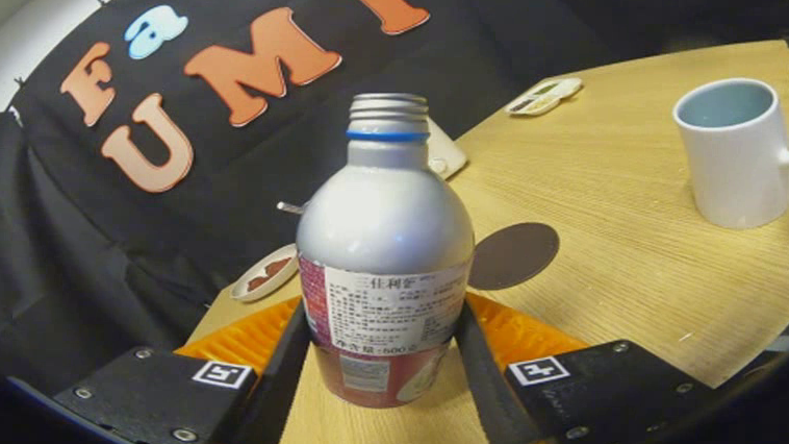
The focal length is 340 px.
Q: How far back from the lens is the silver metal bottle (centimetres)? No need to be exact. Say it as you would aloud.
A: ten centimetres
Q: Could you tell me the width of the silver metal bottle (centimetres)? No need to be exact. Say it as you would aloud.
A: six centimetres
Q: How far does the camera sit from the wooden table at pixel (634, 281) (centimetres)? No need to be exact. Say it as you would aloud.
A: fifteen centimetres
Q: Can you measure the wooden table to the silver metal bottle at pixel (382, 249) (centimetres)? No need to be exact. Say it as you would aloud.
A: seventeen centimetres
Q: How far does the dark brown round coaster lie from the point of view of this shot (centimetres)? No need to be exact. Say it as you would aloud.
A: twenty-seven centimetres
